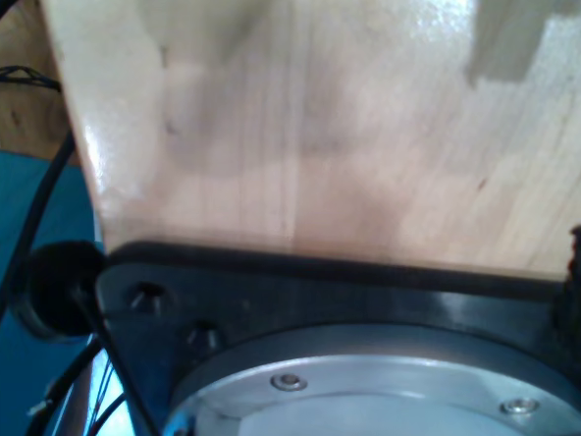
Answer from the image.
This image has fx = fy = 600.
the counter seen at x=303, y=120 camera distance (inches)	4
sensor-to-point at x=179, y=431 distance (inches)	6
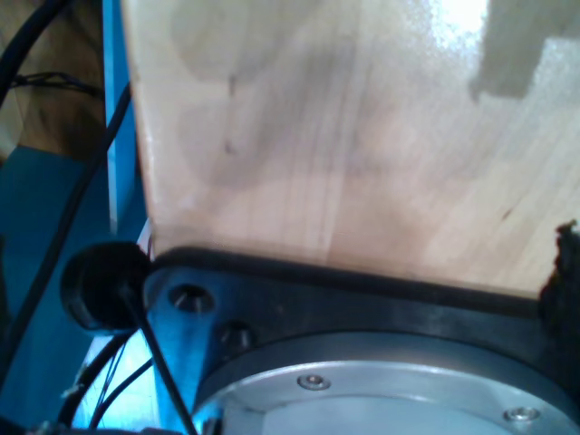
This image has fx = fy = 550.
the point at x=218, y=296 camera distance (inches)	6
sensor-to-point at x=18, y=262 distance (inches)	45
